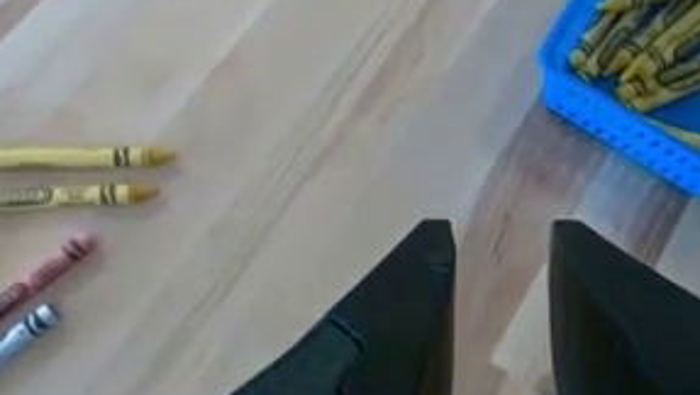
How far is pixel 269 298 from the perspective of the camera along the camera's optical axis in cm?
35.2

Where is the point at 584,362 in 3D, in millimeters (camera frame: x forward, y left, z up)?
(85, -25, -18)

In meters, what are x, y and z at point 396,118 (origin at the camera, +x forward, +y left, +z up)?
(0.375, -0.023, 0.038)

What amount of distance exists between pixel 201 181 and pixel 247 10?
89 mm

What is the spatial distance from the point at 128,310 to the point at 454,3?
8.30 inches

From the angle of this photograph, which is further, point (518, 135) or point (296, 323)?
point (518, 135)

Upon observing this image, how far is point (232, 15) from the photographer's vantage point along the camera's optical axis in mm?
389

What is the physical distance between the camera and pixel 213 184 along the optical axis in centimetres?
36.5

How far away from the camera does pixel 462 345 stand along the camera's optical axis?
34.7 cm

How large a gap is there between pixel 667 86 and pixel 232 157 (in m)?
0.212

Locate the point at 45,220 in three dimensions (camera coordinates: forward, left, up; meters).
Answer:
(0.359, 0.130, -0.009)

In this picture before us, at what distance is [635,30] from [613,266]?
33.2 centimetres

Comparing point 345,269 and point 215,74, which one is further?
point 215,74

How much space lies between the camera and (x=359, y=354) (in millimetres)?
69

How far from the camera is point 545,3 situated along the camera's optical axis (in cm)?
39.5

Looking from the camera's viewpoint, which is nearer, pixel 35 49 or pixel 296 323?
pixel 296 323

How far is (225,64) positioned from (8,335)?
0.148 metres

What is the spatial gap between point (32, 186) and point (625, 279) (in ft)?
1.066

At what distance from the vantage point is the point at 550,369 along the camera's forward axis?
1.131 feet

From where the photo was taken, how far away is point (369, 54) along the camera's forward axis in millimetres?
384

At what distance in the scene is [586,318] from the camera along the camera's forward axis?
3.24 inches
